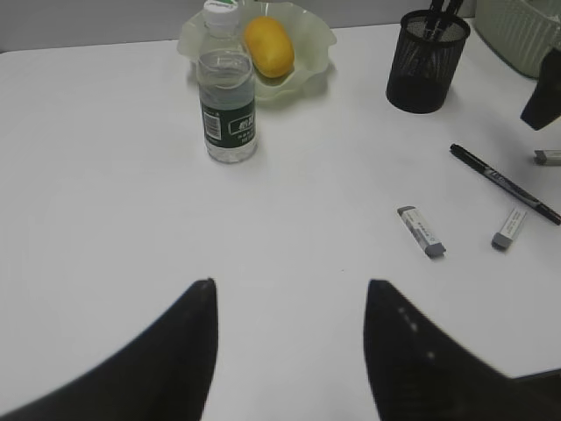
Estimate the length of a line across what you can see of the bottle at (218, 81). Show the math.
Real size ≈ 5.5 cm
Endpoints: (198, 84), (254, 77)
Apparent size = √((254 − 198)² + (84 − 77)²) = 56 px
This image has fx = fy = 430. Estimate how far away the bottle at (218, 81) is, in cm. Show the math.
Depth = focal length × real size / apparent size = 430 × 5.5 / 56 = 42.2 cm
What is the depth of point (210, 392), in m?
0.32
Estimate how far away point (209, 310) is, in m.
0.11
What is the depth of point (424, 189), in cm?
47.0
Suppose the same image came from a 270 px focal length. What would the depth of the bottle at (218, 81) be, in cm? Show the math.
Depth = focal length × real size / apparent size = 270 × 5.5 / 56 = 26.5 cm
